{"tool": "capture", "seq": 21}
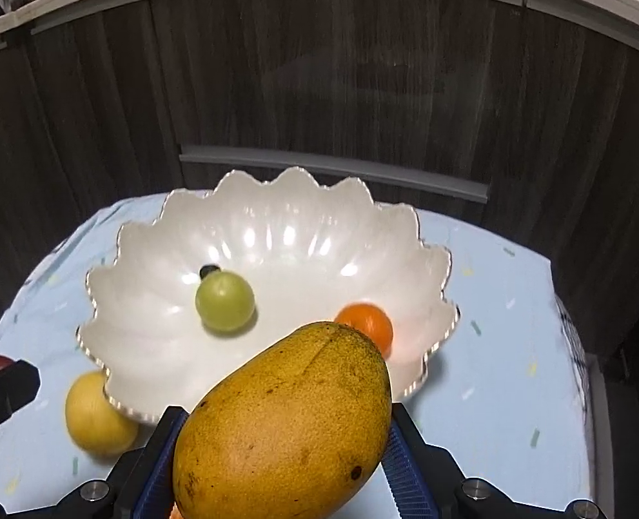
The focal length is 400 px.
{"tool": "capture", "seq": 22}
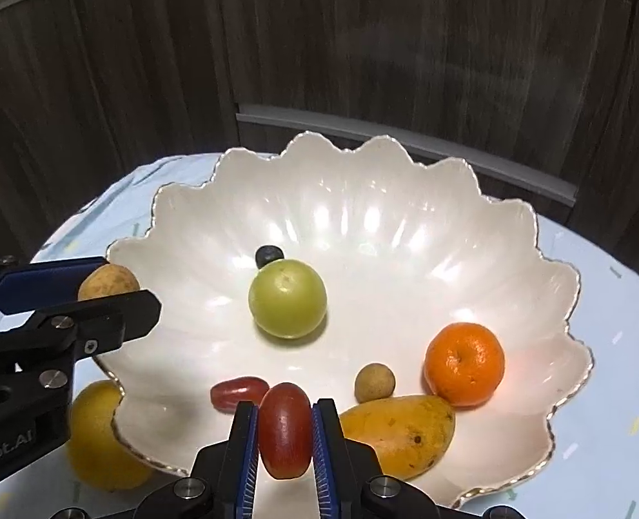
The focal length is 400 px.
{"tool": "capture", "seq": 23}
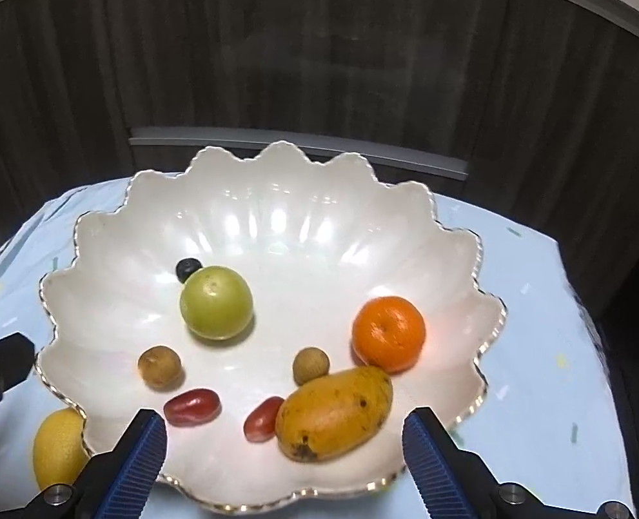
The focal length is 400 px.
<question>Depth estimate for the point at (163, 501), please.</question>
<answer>approximately 0.179 m</answer>
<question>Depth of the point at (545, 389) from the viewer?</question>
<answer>approximately 0.246 m</answer>
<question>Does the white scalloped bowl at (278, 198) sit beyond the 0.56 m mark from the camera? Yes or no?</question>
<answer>no</answer>
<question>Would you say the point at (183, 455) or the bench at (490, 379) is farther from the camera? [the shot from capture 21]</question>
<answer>the bench at (490, 379)</answer>
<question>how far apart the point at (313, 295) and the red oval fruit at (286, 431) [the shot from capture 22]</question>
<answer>approximately 0.127 m</answer>
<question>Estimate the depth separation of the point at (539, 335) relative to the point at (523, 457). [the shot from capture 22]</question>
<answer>approximately 0.067 m</answer>
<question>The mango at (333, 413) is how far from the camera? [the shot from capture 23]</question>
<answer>approximately 0.184 m</answer>
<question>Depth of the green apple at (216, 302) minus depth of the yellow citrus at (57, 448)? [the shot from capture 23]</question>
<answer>approximately 0.088 m</answer>
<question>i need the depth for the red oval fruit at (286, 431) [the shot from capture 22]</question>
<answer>approximately 0.106 m</answer>
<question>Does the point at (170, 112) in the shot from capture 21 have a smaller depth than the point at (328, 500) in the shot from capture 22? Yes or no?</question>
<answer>no</answer>
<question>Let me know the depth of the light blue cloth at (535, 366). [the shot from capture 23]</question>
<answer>approximately 0.261 m</answer>
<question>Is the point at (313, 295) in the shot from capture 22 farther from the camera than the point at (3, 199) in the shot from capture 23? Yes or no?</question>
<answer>no</answer>
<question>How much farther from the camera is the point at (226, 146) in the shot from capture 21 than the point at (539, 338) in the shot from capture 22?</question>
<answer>0.505 m</answer>
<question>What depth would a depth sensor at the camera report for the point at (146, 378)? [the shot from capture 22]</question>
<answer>approximately 0.194 m</answer>
